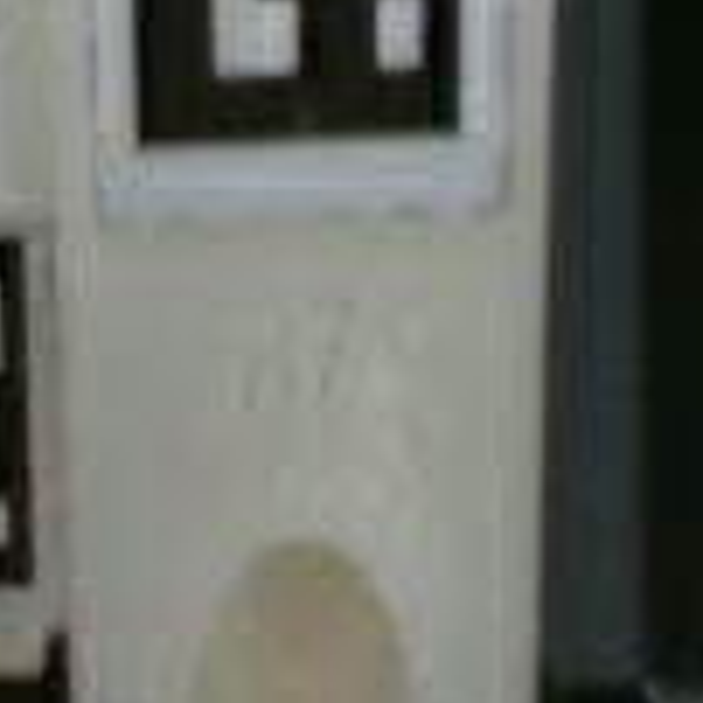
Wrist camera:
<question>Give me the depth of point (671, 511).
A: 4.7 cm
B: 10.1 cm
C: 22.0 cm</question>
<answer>C</answer>
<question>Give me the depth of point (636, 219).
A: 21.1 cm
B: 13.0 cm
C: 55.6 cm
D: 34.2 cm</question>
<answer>A</answer>
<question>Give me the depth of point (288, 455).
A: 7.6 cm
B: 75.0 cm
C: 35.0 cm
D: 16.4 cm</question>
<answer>A</answer>
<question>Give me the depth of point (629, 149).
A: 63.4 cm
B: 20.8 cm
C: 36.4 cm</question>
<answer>B</answer>
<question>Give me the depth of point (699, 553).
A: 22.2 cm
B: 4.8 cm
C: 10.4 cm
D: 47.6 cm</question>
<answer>A</answer>
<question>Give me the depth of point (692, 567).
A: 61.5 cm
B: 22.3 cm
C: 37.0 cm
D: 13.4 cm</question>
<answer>B</answer>
